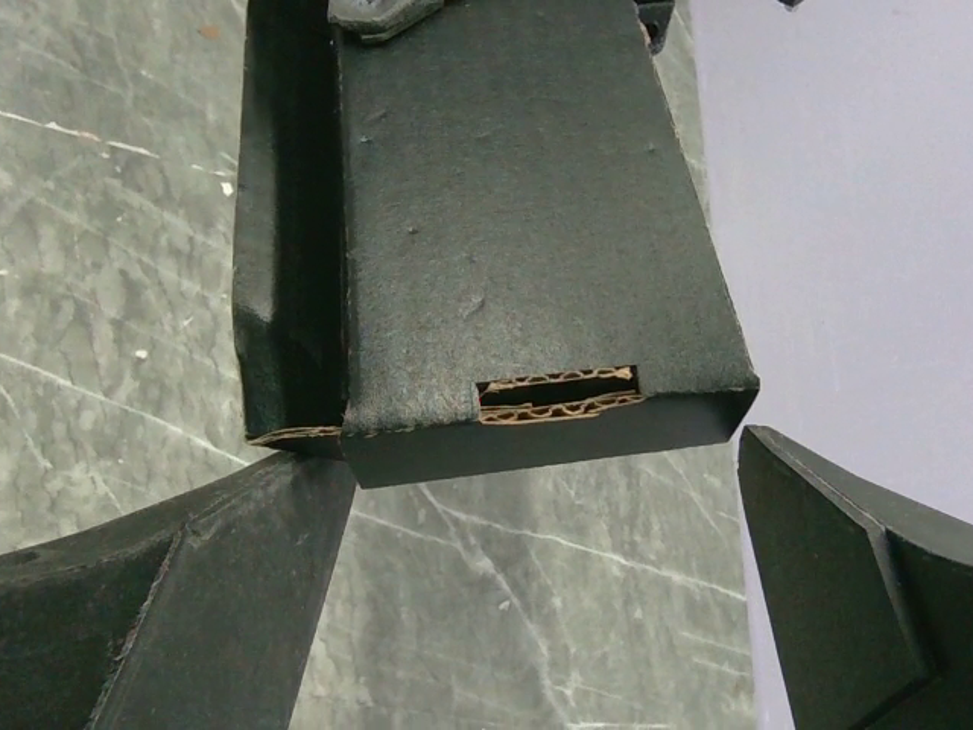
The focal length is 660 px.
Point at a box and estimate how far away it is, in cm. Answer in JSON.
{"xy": [487, 327], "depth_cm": 12.3}
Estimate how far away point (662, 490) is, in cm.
55.8
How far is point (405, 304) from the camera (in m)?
0.124
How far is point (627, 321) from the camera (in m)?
0.127
